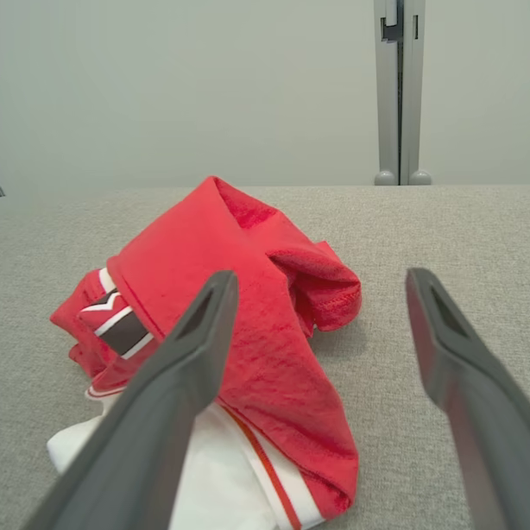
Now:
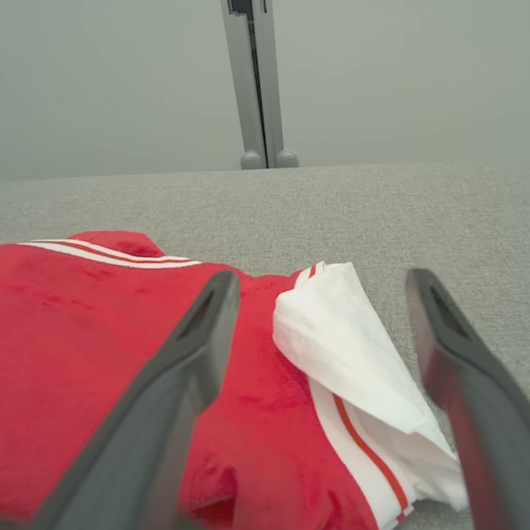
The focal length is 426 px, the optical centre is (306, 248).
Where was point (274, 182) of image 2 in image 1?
[440, 197]
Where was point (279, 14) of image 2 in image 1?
[429, 40]
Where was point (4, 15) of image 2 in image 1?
[182, 44]
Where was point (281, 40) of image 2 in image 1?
[429, 64]
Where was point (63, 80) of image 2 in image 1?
[223, 101]
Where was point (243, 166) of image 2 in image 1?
[374, 184]
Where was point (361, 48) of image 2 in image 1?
[510, 72]
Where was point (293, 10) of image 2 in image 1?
[444, 36]
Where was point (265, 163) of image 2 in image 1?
[397, 182]
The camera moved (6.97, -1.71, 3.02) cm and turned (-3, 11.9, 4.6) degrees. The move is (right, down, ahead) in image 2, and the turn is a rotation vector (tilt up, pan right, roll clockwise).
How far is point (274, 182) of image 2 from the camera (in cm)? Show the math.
Same point in image 1: (440, 197)
Lens distortion: small
Without the rotation = (440, 197) rotated by (3, -11.9, -4.6) degrees = (343, 170)
Shift in x = 343 - 274 = 69 px
Pixels from centre = 343 - 306 = 37 px
Depth = (focal length · move right - pixels from centre · move ahead) / shift = (426 · 6.97 - 37 · 3.02) / 69 = (2969.22 - 111.74) / 69 = 2857.48 / 69 = 41.4 cm
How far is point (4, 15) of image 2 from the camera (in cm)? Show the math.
Same point in image 1: (182, 44)
Lens distortion: too large to triangulate
Depth by eye ≈ 65.7 cm
